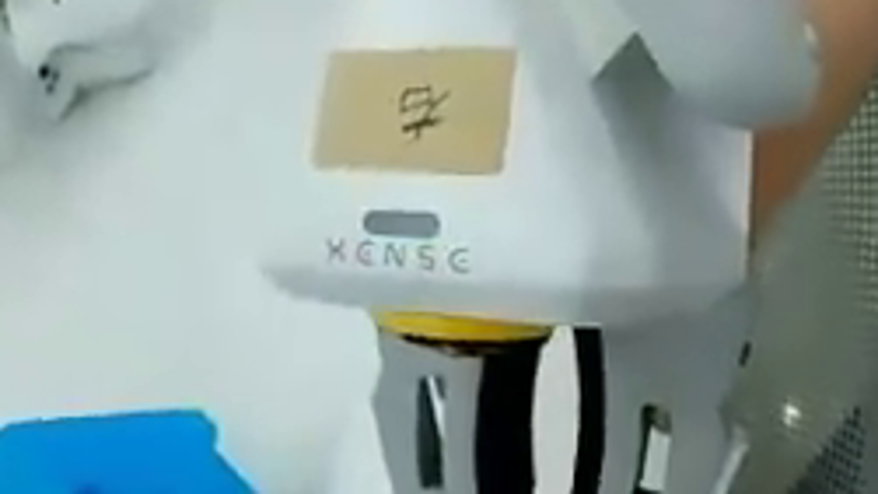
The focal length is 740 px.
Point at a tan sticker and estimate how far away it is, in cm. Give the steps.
Position in the image: (414, 103)
Opposite edges: (410, 174), (417, 51)
Size in pixels = √((417 − 410)² + (174 − 51)²) = 123 px
Real size ≈ 1.4 cm
Depth = focal length × real size / size in pixels = 740 × 1.4 / 123 = 8.4 cm
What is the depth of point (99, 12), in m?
0.782
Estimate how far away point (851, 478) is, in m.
0.229
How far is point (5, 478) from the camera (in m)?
0.245
